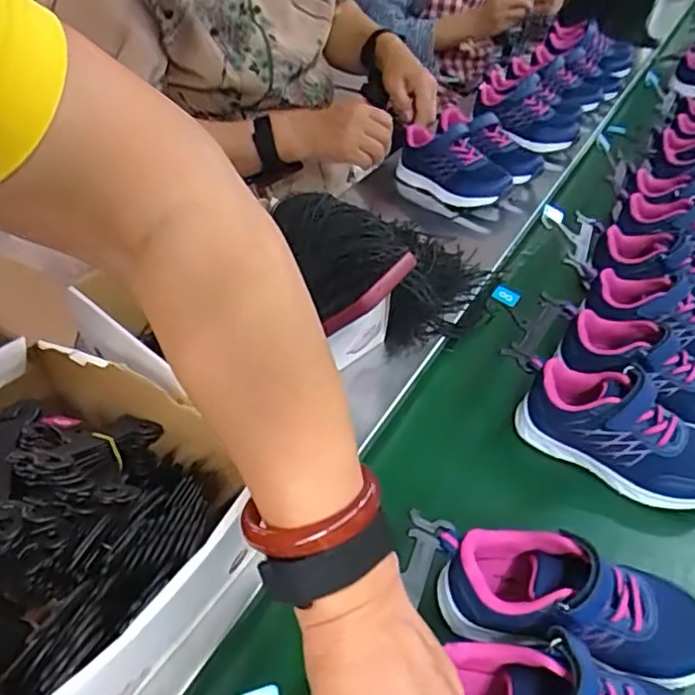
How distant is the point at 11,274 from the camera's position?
1378mm

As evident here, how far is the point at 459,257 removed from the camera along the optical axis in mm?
679

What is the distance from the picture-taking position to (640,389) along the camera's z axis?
480mm

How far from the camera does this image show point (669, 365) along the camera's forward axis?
52.7 cm

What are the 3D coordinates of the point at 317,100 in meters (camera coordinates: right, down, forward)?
(-0.044, -0.358, 0.889)

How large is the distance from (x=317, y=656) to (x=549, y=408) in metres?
0.308

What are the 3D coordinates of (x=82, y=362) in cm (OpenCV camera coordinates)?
(-19.6, 1.2, 44.6)

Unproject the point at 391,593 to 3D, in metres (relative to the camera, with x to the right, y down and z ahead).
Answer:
(0.022, 0.122, 0.296)

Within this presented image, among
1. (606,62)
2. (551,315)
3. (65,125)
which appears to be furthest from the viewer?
(606,62)

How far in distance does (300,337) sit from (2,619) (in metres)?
0.238

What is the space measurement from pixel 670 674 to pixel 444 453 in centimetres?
25.6

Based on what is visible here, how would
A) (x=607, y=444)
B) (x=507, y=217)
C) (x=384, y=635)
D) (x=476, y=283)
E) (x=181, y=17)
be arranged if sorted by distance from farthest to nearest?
1. (x=507, y=217)
2. (x=181, y=17)
3. (x=476, y=283)
4. (x=607, y=444)
5. (x=384, y=635)

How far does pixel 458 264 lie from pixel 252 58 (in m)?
0.385

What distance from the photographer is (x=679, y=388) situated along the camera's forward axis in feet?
1.727

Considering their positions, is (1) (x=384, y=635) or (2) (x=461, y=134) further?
(2) (x=461, y=134)

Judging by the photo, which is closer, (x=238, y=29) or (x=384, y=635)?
(x=384, y=635)

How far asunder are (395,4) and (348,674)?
3.903 ft

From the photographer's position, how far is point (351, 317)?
1.477 ft

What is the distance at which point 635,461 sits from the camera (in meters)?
0.478

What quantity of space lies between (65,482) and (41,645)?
3.38 inches

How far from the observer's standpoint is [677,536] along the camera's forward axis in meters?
0.468

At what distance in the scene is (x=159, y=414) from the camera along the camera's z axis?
17.19 inches
